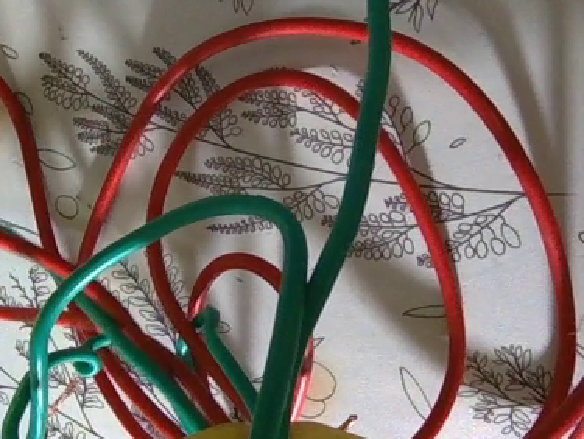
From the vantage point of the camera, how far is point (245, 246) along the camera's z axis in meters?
0.129

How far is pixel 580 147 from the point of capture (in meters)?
0.109

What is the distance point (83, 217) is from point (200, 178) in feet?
0.103

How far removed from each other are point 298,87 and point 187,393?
2.59 inches

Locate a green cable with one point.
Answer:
[369, 81]

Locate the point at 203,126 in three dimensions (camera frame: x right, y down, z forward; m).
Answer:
(-0.019, -0.019, 0.127)

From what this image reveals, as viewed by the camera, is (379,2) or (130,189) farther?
(130,189)

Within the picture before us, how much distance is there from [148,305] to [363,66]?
0.233 feet

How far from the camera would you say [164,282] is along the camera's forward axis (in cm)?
13.2

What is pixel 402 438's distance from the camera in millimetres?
127

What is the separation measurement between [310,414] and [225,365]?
2.3 centimetres

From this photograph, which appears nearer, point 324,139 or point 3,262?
point 324,139

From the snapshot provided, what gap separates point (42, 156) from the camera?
0.139 m

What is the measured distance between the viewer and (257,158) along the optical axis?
125 mm

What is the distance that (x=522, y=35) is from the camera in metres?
0.108

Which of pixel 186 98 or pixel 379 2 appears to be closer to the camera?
pixel 379 2

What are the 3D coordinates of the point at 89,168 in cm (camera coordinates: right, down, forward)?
(-4.6, -1.2, 13.6)

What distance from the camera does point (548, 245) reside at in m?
0.112
